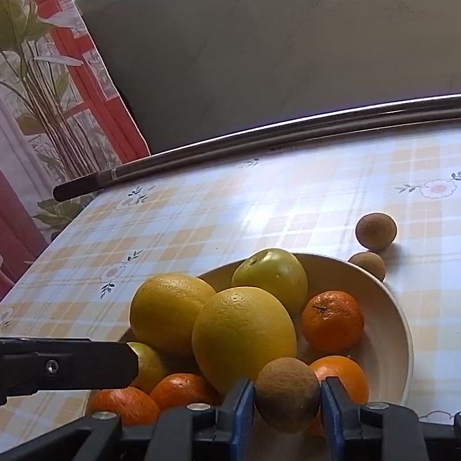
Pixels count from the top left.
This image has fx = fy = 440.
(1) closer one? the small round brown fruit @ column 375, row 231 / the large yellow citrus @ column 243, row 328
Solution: The large yellow citrus is in front.
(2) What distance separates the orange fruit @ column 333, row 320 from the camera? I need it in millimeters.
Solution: Roughly 230 mm from the viewpoint.
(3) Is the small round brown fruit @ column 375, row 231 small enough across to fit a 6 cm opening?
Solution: yes
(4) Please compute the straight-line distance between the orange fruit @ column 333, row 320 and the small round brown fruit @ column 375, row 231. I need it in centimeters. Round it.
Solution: It's about 9 cm.
